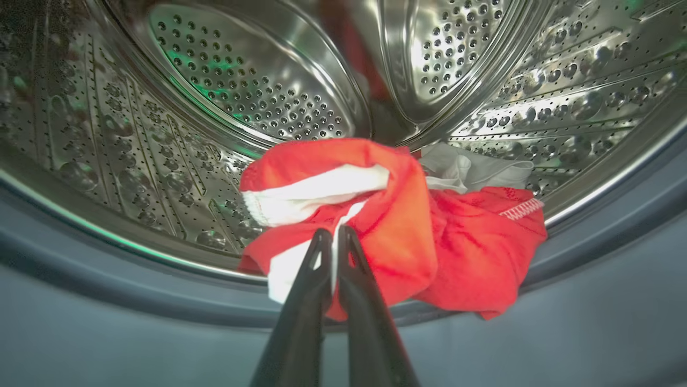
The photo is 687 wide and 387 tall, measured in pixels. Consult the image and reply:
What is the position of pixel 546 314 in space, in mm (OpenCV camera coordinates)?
(94, 51, 120)

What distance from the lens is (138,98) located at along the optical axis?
0.29 meters

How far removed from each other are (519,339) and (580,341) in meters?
0.02

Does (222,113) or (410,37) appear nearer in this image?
(410,37)

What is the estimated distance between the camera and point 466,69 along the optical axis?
1.087 feet

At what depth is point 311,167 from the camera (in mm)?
117

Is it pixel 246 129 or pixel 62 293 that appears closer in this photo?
pixel 62 293

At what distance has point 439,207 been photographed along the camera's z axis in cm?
14.1

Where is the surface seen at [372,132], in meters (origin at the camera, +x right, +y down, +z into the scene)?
(0.042, -0.110, 0.393)

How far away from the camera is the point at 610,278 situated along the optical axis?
0.11 metres

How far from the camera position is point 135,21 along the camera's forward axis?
0.928ft

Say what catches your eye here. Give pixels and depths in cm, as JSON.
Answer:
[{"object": "soft red-and-white clothes", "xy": [461, 252], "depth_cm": 12.4}, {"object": "perforated steel drum", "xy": [257, 92], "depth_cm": 35.5}]

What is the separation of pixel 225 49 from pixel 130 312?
1.040 ft

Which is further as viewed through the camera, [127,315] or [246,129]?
[246,129]

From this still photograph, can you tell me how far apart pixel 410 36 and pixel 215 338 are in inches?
13.98

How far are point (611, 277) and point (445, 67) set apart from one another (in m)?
0.31

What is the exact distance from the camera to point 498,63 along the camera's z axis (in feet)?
1.01

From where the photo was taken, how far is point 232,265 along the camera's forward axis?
158 millimetres
